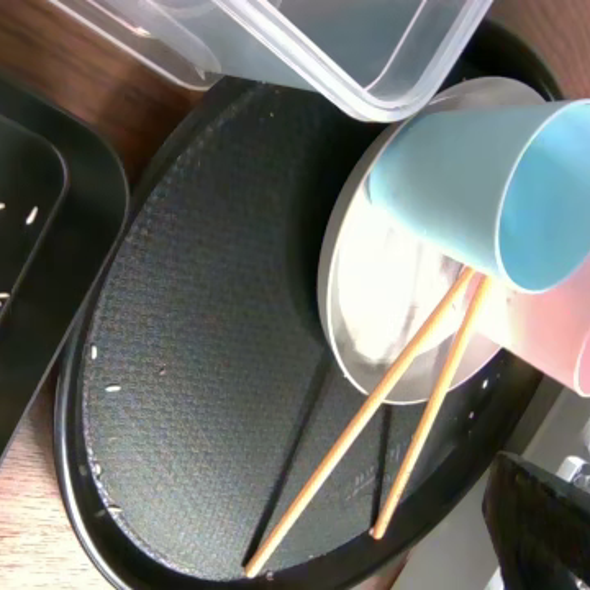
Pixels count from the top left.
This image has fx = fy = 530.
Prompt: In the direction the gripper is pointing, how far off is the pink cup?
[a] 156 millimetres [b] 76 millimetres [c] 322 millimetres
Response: a

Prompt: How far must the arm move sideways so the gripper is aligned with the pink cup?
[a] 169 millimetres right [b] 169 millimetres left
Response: a

